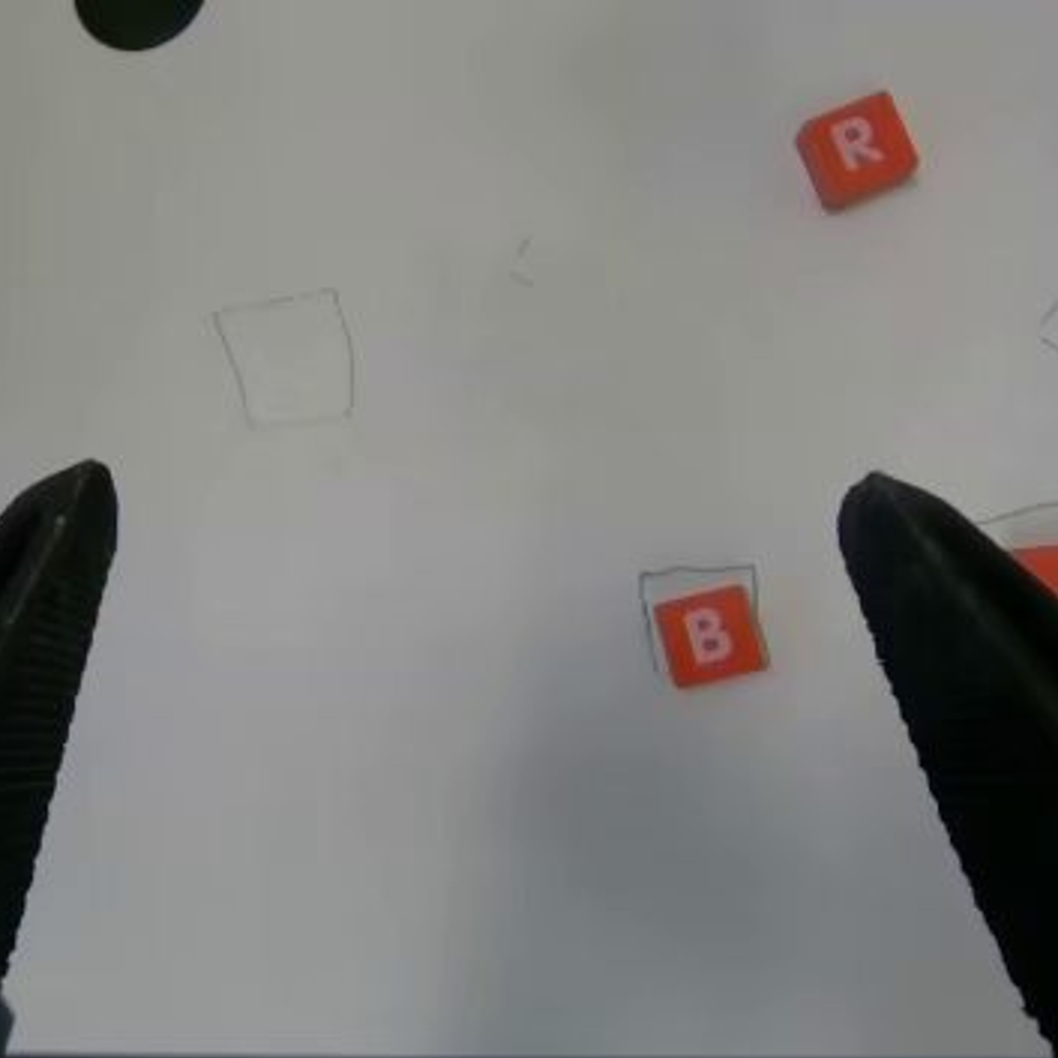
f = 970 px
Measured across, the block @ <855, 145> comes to three centimetres.
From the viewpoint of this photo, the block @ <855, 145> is thirty-three centimetres away.
